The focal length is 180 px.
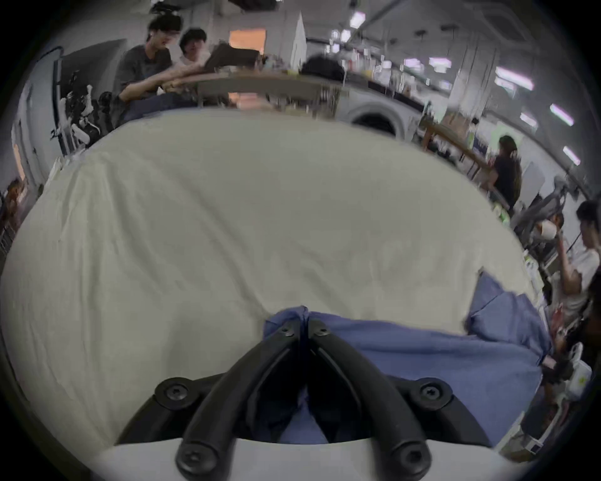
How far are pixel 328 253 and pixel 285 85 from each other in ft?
3.17

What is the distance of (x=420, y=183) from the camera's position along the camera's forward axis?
39.4 cm

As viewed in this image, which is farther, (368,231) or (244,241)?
(368,231)

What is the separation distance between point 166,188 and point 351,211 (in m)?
0.26

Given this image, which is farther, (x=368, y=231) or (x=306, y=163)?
(x=306, y=163)

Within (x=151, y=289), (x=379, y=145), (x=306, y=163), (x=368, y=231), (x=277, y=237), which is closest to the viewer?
(x=151, y=289)

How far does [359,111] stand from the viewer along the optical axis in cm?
88.6

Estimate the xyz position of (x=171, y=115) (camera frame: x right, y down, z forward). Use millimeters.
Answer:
(-542, -525, 491)

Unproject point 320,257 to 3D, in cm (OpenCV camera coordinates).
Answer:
(1.9, 1.7, 17.7)

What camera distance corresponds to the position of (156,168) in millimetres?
223

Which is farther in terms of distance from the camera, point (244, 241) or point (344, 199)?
point (344, 199)

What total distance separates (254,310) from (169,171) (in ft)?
0.85

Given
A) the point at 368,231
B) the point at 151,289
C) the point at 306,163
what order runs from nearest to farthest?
the point at 151,289
the point at 368,231
the point at 306,163

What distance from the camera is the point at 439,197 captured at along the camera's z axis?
0.38 meters

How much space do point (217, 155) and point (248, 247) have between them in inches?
8.57

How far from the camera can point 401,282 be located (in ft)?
0.58

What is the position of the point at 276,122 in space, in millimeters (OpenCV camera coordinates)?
(-79, -391, 502)

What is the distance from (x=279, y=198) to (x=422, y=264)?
0.687 ft

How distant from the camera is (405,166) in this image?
0.46 m

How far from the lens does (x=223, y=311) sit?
0.13 m

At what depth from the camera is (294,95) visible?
802 mm

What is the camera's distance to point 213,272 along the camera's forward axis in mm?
146

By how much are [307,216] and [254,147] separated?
0.22 meters
